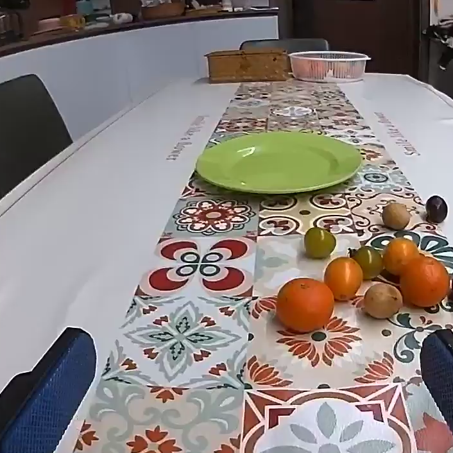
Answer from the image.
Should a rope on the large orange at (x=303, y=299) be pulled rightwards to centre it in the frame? no
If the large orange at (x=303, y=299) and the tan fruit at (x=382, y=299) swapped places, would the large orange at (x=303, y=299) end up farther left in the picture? no
